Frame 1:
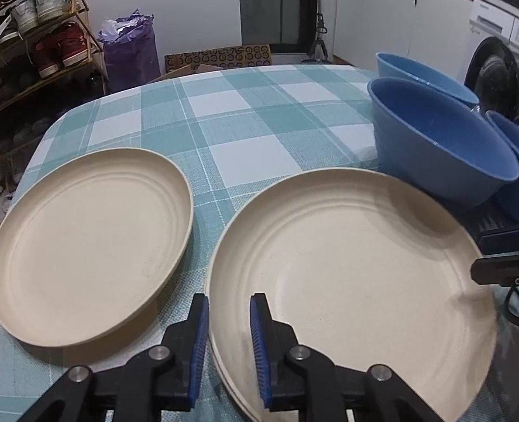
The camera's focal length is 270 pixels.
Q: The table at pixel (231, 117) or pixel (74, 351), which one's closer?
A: pixel (74, 351)
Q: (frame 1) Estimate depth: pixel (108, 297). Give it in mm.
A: 158
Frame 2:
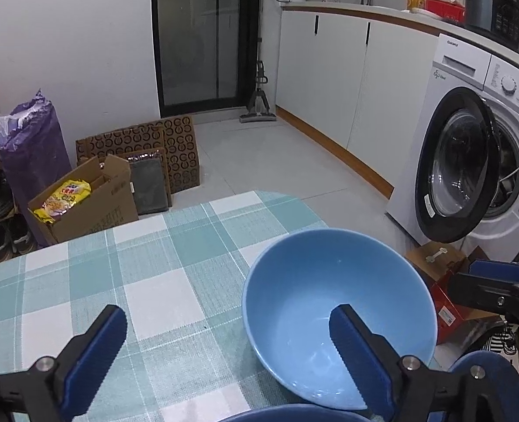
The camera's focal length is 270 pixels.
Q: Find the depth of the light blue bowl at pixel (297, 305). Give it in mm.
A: 267
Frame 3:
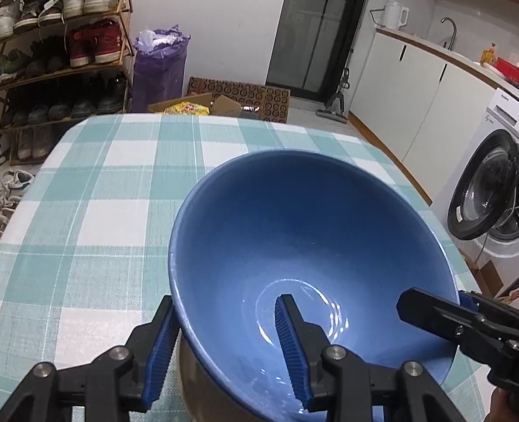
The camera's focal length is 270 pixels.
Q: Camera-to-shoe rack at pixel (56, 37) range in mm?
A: 671
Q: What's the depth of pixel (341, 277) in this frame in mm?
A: 191
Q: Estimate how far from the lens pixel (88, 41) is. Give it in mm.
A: 672
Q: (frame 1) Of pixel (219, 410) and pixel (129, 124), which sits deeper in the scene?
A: pixel (129, 124)
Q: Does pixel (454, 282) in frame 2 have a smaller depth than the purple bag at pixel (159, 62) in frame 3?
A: Yes
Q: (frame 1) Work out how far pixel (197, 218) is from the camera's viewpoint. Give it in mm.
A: 211
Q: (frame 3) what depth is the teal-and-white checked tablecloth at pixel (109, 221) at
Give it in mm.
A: 263
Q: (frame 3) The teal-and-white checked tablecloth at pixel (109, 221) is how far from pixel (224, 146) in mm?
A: 233
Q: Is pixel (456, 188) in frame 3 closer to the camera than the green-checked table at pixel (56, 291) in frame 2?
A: No
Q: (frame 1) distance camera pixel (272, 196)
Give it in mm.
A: 187
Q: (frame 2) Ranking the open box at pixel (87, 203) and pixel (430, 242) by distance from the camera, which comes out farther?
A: pixel (430, 242)
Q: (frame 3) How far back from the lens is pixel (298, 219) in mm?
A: 196
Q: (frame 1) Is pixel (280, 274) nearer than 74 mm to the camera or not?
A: No
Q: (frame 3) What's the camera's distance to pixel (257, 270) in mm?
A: 177
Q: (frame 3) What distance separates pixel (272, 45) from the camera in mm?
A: 1088
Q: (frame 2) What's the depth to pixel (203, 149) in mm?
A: 1470
